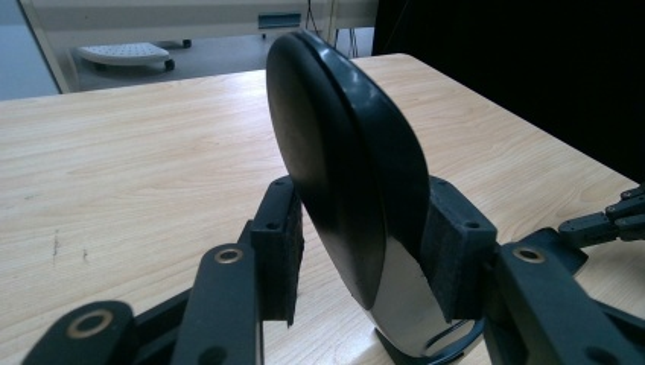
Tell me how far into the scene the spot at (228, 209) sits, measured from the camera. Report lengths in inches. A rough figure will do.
roughly 13 inches
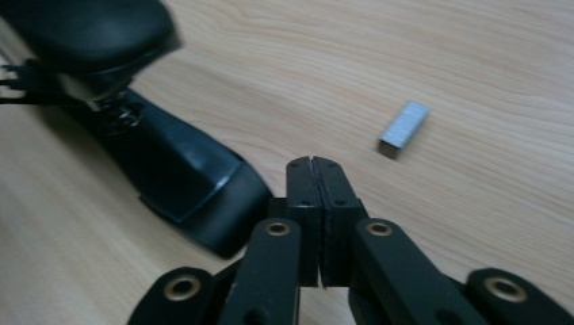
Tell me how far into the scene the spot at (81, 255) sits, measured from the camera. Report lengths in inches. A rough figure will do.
roughly 6 inches
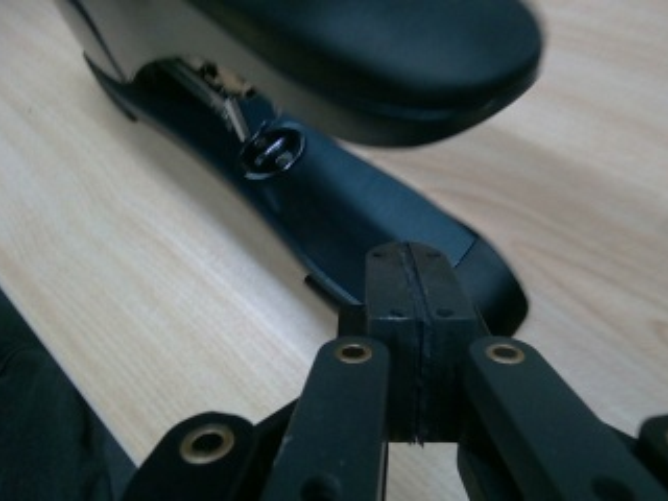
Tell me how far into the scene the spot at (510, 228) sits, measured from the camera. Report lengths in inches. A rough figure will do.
roughly 6 inches
